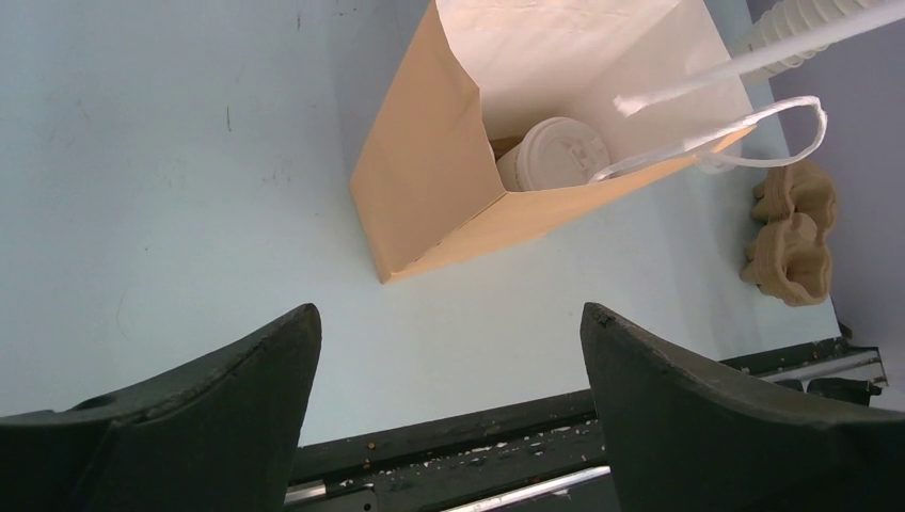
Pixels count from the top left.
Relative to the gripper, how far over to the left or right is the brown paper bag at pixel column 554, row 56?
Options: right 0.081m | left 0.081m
right 0.081m
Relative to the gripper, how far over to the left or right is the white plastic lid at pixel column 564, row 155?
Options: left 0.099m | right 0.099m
right 0.099m
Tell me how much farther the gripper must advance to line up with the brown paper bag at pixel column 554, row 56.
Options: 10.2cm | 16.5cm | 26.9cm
26.9cm
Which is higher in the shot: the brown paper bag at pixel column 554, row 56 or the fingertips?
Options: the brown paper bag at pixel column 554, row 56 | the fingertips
the brown paper bag at pixel column 554, row 56
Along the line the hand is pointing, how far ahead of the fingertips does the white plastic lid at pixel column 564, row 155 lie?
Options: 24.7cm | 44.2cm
24.7cm
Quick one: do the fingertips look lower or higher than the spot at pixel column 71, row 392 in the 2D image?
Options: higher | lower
higher
